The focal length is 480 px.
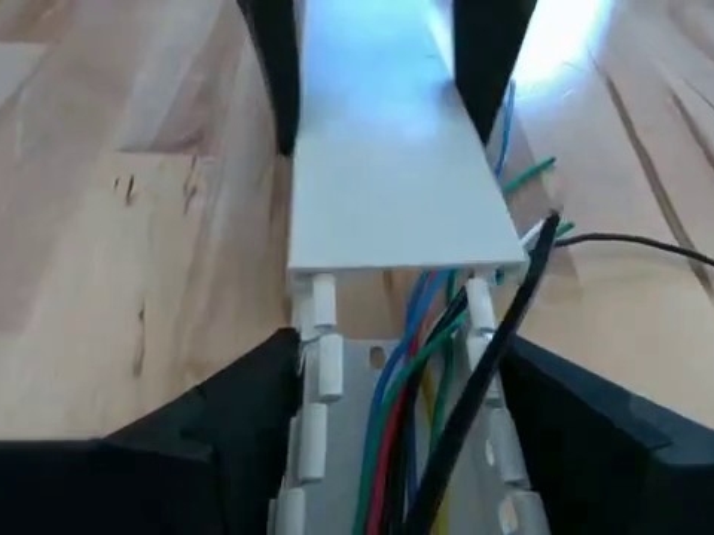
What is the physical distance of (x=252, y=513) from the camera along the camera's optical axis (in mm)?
73

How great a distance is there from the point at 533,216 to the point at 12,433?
15.9 cm

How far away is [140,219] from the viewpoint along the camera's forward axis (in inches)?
5.95

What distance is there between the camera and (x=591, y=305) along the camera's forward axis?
14.2 centimetres

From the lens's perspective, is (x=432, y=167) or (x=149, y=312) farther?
(x=149, y=312)

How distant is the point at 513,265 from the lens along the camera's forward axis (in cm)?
9.1

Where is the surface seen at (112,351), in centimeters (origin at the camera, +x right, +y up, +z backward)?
(-6.4, -2.2, -12.5)

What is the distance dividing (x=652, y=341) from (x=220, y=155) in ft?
0.488

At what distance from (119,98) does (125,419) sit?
0.424ft

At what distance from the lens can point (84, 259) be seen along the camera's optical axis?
141 millimetres

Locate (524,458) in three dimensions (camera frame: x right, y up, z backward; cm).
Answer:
(3.2, -3.6, -9.1)

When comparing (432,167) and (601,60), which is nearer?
(432,167)

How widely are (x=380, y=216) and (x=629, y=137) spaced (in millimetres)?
144

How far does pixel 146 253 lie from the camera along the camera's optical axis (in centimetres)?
14.4

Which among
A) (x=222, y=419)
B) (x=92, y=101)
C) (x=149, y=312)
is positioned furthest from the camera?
(x=92, y=101)

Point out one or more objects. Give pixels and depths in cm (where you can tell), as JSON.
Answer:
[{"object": "wooden worktop", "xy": [69, 223], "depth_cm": 14.9}, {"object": "white slotted duct", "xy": [322, 433]}, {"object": "cables", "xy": [426, 354]}]

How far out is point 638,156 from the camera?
0.183 metres

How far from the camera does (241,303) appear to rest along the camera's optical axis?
13.5cm
